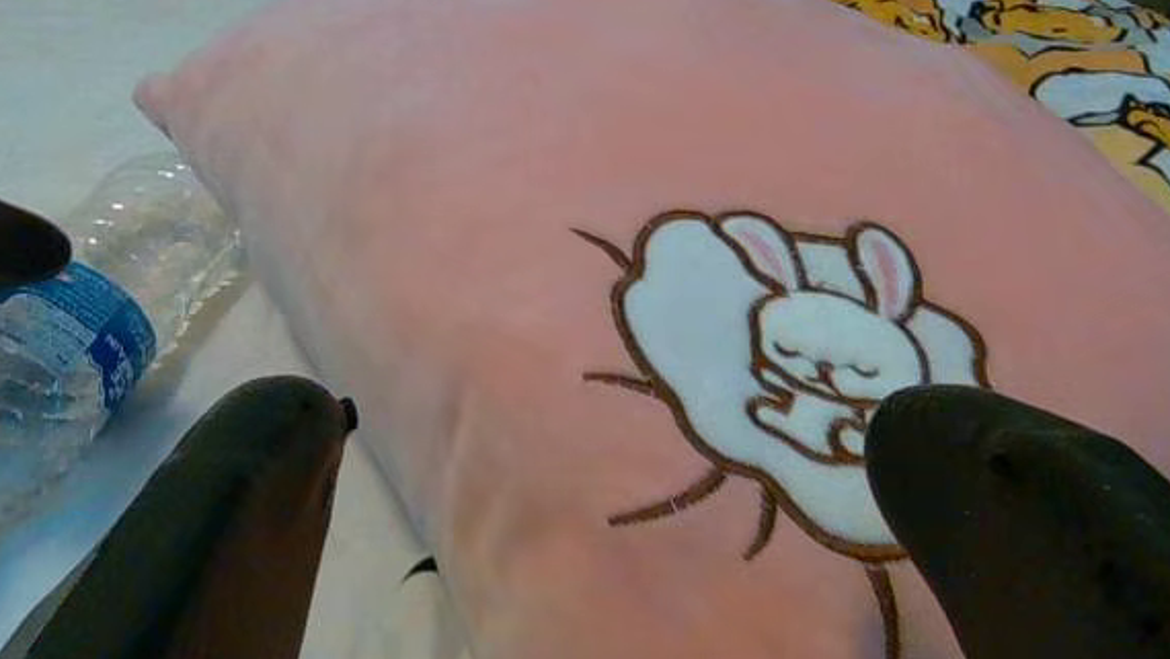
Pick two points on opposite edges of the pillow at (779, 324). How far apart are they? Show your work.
Real span ≈ 20.6 cm
Edges: (413, 516), (1099, 158)
Span in the image = √((1099 - 413)² + (516 - 158)²) = 774 px
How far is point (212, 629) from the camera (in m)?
0.063
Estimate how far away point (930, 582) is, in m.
0.095
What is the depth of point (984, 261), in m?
0.190
